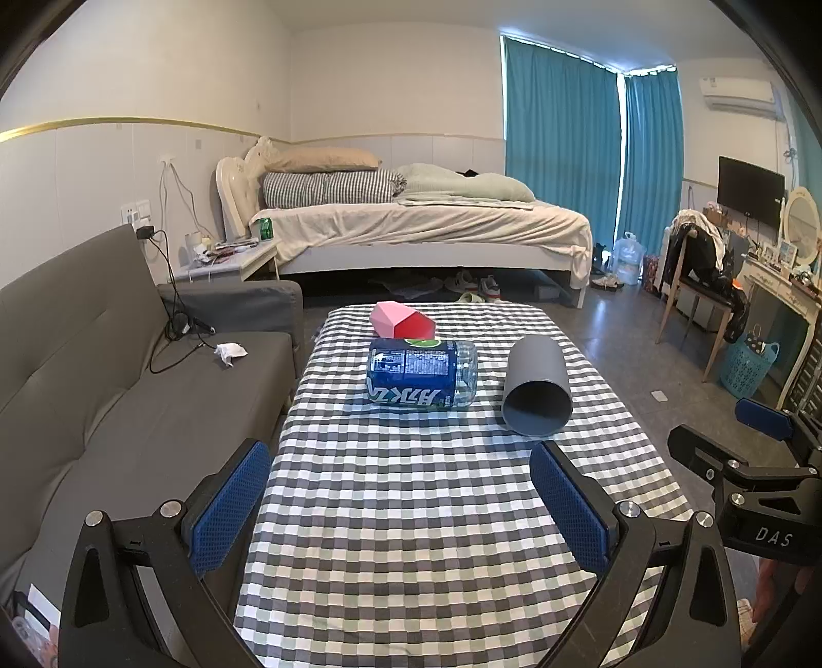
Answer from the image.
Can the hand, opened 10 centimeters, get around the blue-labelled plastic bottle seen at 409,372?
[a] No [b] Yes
b
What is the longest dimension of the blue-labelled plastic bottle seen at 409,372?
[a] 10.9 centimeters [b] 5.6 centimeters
a
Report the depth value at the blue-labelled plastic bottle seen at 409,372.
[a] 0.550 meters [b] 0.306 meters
b
